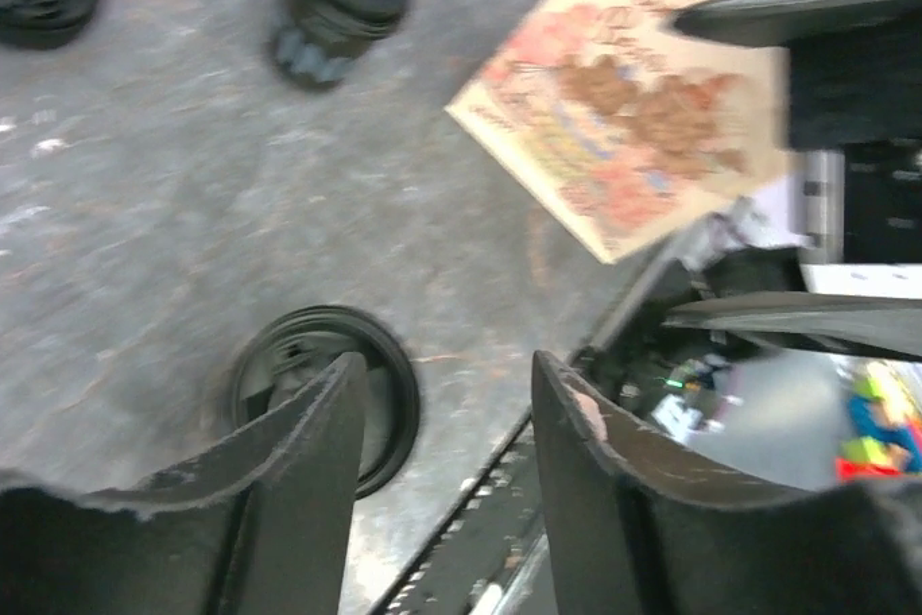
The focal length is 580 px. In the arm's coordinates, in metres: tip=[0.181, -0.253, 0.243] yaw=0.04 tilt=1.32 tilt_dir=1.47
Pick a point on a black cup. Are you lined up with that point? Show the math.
Black cup: at (343, 4)
Spot straight below the gripper: (245, 463)
Error right in the picture ≈ -0.001 m
Error up in the picture ≈ 0.257 m
Picture right, in the arm's axes = (cos(yaw), sin(yaw)) = (cos(0.04), sin(0.04)) = (0.999, 0.040)
Picture up, in the arm's axes = (-sin(yaw), cos(yaw)) = (-0.040, 0.999)
Move = error right * picture right + error up * picture up = -0.001 * (0.999, 0.040) + 0.257 * (-0.040, 0.999) = (-0.011, 0.257) m
New position = tip + move = (0.181, -0.253) + (-0.011, 0.257) = (0.170, 0.004) m
Distance to move = sqrt((-0.011)^2 + 0.257^2) = 0.257 m
Lined up (within 0.02 m)? 0.257 >= 0.02, so no
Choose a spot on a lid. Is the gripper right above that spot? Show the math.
Lid: at (26, 7)
Spot straight below the gripper: (245, 463)
Error right in the picture ≈ -0.163 m
Error up in the picture ≈ 0.245 m
Picture right, in the arm's axes = (cos(yaw), sin(yaw)) = (cos(0.04), sin(0.04)) = (0.999, 0.040)
Picture up, in the arm's axes = (-sin(yaw), cos(yaw)) = (-0.040, 0.999)
Move = error right * picture right + error up * picture up = -0.163 * (0.999, 0.040) + 0.245 * (-0.040, 0.999) = (-0.173, 0.238) m
New position = tip + move = (0.181, -0.253) + (-0.173, 0.238) = (0.008, -0.015) m
Distance to move = sqrt((-0.173)^2 + 0.238^2) = 0.294 m
Lined up (within 0.02 m)? 0.294 >= 0.02, so no
